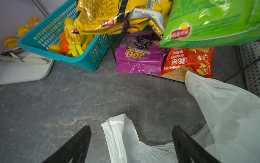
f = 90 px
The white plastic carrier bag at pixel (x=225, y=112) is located 22.5 cm from the end effector's fingertips.
